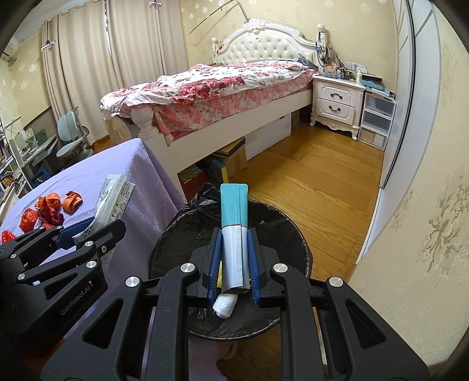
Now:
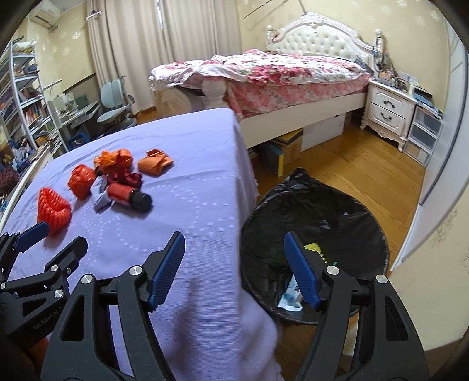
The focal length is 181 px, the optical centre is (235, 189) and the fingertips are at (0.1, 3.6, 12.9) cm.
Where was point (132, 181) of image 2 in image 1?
[55, 220]
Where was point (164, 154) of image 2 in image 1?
[76, 194]
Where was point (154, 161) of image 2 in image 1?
[69, 202]
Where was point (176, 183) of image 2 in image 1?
[80, 219]
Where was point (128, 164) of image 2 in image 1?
[56, 205]
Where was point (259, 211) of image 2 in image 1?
[170, 232]
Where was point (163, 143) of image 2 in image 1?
[82, 183]
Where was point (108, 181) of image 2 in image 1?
[41, 222]
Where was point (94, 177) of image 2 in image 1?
[36, 218]
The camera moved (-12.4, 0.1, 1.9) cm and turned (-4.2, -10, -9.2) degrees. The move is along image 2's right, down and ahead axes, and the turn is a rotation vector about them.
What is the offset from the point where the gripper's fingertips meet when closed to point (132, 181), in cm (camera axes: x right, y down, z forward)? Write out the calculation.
Same point in image 1: (55, 220)
Lens distortion: too large to triangulate
Estimated depth ≈ 20.4 cm
Right of the camera ≈ -13.1 cm
Down from the camera ≈ -1.0 cm
From the fingertips = (right, down, depth) - fingertips = (-13.1, -1.0, 20.4) - (0.1, 3.6, 12.9) = (-13.2, -4.6, 7.5) cm
If I closed now, would that point be between the fingertips? no
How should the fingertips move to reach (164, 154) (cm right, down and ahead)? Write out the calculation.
Same point in image 1: (76, 194)
Lens distortion: too large to triangulate
Estimated depth ≈ 23.1 cm
Right of the camera ≈ -9.6 cm
Down from the camera ≈ -4.8 cm
From the fingertips = (right, down, depth) - fingertips = (-9.6, -4.8, 23.1) - (0.1, 3.6, 12.9) = (-9.7, -8.4, 10.2) cm
If I closed now, would that point be between the fingertips? no
